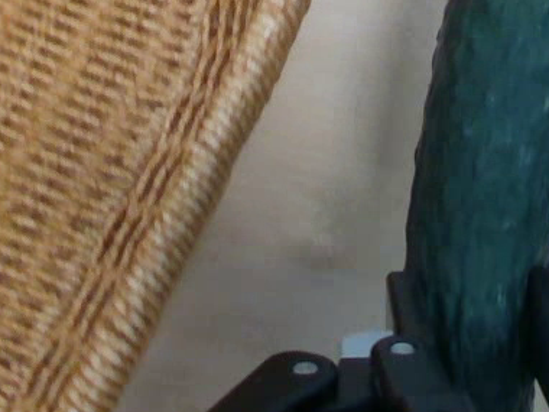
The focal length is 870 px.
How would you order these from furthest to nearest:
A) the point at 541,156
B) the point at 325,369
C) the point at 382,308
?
the point at 382,308, the point at 541,156, the point at 325,369

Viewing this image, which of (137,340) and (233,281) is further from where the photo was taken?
(233,281)

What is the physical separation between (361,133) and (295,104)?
0.077ft

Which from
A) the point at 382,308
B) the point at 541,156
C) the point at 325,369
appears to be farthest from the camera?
the point at 382,308

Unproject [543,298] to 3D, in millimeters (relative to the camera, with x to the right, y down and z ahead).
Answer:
(54, 19, 174)

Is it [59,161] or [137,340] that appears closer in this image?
[137,340]

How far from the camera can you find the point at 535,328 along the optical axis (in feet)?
0.577

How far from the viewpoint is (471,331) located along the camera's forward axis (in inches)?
7.11

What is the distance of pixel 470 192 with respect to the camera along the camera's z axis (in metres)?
0.183

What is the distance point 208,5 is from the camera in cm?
28.2

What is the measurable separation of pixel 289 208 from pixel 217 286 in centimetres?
3.2

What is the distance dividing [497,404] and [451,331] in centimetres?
1.8

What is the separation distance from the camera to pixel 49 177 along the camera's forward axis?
27.5 centimetres

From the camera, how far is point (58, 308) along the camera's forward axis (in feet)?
0.859

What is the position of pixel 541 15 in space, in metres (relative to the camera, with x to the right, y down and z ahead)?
(0.057, -0.041, 0.185)

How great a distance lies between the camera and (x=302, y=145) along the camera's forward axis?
272 millimetres

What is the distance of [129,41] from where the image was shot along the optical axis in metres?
0.286

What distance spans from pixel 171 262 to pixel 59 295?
0.274 ft

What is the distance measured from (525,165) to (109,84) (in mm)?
148

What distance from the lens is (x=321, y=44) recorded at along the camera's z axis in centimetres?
28.1

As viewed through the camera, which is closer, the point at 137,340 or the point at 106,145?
the point at 137,340

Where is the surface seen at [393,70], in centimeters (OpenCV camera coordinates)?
(3.8, -4.3, 27.4)

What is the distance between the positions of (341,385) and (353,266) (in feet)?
0.374
